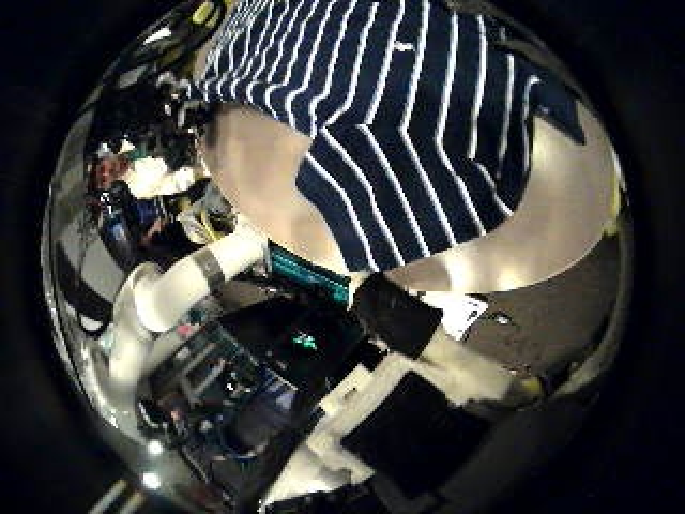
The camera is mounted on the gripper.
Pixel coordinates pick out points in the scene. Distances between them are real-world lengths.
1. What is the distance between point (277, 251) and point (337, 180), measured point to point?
28.8 centimetres
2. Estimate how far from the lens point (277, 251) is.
38.8 centimetres
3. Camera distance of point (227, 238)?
33.7 centimetres
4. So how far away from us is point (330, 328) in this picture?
35.0 centimetres
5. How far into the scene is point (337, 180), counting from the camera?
15.1 centimetres
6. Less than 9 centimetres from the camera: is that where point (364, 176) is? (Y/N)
N
